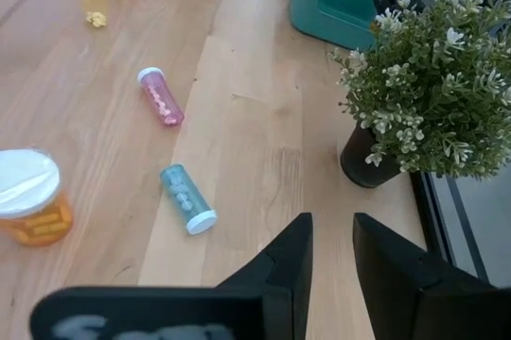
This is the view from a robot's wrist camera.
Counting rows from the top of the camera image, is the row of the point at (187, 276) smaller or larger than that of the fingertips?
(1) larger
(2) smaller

(1) larger

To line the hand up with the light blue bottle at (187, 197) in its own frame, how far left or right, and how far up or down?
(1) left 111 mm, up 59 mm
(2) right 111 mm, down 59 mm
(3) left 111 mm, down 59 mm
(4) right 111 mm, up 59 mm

(3) left 111 mm, down 59 mm

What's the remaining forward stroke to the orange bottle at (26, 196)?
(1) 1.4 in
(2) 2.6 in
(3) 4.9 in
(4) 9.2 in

(2) 2.6 in

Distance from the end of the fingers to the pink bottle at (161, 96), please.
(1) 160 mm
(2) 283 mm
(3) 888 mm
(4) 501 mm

(2) 283 mm

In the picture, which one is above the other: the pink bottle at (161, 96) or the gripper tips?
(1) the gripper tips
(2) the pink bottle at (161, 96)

(2) the pink bottle at (161, 96)

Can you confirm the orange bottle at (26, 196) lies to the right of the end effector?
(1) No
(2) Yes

(1) No

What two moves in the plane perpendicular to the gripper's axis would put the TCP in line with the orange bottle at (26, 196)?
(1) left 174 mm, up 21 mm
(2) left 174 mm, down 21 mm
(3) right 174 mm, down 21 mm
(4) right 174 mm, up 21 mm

(2) left 174 mm, down 21 mm

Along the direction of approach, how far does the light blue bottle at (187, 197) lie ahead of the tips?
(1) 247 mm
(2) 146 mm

(2) 146 mm

